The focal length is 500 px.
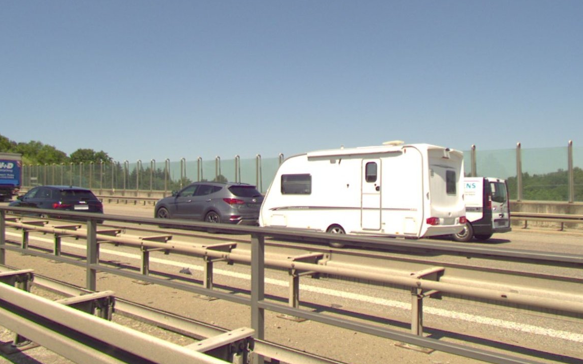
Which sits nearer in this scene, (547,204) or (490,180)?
(490,180)

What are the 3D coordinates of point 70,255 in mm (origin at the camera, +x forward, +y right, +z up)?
(9776, -4324, -1392)

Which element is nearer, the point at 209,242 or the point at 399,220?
the point at 399,220

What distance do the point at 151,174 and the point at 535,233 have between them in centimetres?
3452

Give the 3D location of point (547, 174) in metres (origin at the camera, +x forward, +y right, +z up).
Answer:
(11.32, 5.68, 0.18)

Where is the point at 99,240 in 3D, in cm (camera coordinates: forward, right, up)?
(729, -280, -82)

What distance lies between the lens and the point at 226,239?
15.0 metres

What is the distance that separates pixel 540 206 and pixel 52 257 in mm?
9823

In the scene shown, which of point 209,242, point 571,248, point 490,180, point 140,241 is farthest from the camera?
point 571,248

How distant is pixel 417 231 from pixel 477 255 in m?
1.85

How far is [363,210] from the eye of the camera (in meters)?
12.2

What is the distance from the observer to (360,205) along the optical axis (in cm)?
1231

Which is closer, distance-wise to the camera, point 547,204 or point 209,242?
point 547,204

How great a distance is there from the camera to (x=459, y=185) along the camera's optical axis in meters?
10.7

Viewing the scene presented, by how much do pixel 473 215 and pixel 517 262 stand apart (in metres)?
1.49

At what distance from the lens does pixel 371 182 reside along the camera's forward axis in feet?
45.4

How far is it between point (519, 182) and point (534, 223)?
802 millimetres

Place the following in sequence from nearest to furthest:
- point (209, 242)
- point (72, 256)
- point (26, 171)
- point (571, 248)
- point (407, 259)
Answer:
point (72, 256)
point (407, 259)
point (209, 242)
point (571, 248)
point (26, 171)

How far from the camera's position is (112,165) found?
44400 mm

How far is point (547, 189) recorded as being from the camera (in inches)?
446

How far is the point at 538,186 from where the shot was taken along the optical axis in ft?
34.4

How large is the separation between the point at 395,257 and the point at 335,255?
4.42ft

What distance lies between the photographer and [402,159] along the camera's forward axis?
11.6 meters
